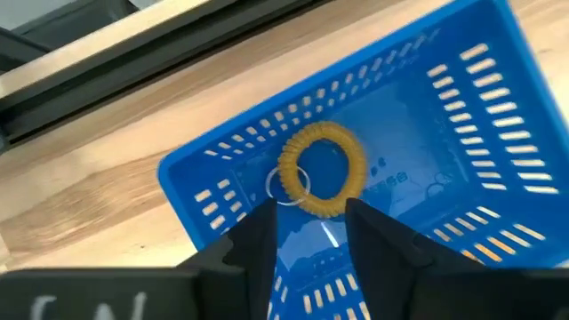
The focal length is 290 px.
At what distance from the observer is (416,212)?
0.554 ft

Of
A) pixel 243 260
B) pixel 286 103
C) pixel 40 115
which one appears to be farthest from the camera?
pixel 40 115

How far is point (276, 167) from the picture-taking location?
168 mm

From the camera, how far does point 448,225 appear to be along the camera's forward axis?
6.46 inches

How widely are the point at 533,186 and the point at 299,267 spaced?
126mm

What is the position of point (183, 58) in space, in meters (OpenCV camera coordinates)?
(-0.055, -0.056, 0.153)

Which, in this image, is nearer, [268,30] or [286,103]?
[286,103]

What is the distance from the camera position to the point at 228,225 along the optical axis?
14.2 cm

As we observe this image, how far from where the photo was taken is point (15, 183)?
0.17 m

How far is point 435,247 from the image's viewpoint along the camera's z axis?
0.222 ft

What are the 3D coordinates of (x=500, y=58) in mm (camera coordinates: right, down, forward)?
(88, -43, 117)

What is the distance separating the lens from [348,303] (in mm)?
147

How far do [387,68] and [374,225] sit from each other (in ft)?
0.29

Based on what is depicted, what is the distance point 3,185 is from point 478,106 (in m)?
0.27

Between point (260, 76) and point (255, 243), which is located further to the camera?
point (260, 76)

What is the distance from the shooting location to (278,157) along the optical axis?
0.16 meters

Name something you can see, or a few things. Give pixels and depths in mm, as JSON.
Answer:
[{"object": "blue basket", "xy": [462, 133], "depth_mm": 157}]

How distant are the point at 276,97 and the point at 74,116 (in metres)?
0.14
